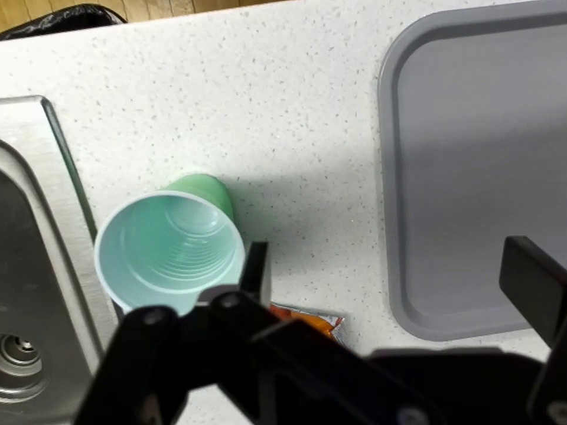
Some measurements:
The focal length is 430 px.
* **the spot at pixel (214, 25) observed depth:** 34.0 cm.
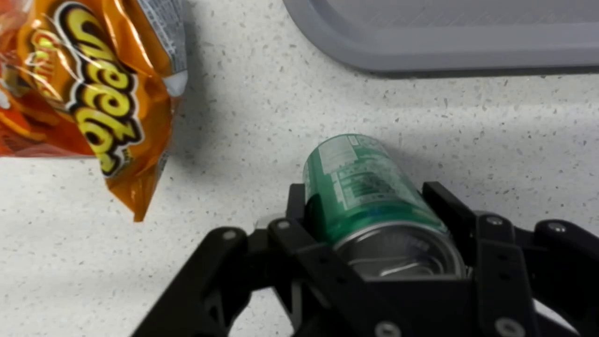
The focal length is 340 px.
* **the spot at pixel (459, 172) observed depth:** 21.9 cm.
